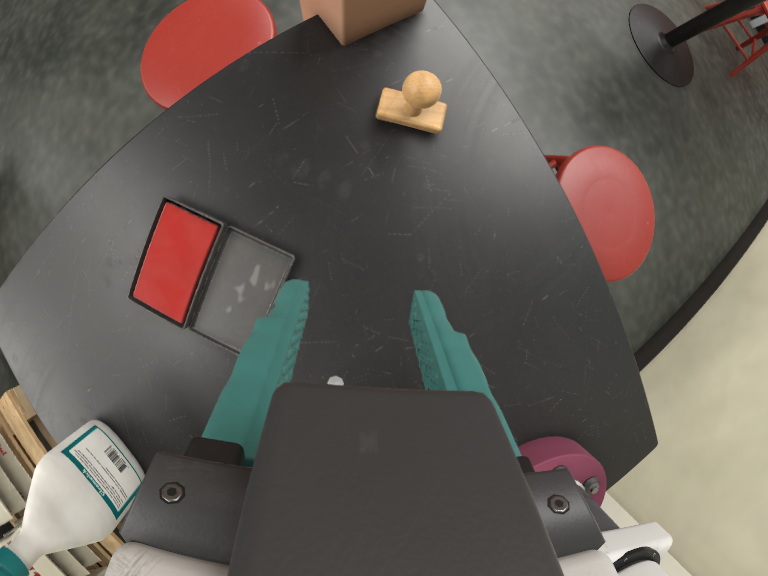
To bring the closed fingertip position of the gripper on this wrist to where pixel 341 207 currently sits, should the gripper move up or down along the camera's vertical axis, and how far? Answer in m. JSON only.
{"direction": "up", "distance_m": 0.080}

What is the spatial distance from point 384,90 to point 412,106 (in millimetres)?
48

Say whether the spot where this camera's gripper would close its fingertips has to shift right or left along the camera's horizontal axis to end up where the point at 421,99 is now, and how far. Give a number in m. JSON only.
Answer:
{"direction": "right", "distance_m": 0.040}

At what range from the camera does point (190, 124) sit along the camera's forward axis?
1.017 ft

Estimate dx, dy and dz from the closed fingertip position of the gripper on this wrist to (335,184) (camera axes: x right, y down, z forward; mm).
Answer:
(-34, -101, 163)

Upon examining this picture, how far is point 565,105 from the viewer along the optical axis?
1080 mm

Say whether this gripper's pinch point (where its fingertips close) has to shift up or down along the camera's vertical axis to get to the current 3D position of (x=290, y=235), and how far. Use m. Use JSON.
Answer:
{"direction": "up", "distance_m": 0.055}

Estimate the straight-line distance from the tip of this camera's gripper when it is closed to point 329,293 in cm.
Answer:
17.9

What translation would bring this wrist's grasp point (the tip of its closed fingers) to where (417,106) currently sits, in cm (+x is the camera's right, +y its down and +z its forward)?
(3.7, -15.1, 10.3)

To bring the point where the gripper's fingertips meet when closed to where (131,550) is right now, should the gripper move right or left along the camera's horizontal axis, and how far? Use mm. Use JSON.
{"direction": "left", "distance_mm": 26}

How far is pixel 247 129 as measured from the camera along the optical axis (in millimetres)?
317

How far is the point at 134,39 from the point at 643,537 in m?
1.72

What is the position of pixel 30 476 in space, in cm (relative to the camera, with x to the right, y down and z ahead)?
(-147.7, 78.8, 90.3)

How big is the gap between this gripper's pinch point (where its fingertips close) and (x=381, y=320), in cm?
18.3

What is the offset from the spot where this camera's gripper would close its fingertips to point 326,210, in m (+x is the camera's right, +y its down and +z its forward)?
(-0.042, -0.077, 0.165)

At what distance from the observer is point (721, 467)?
0.58 m

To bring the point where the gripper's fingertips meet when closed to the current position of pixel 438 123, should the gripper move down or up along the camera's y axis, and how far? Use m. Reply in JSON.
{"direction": "up", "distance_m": 0.157}

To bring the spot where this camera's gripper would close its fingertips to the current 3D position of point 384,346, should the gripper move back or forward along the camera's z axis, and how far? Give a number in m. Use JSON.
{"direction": "forward", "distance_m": 0.185}

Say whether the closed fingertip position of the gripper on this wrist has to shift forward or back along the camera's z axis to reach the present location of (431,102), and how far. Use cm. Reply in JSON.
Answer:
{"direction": "forward", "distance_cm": 9.7}

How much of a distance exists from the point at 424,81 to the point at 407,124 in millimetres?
68
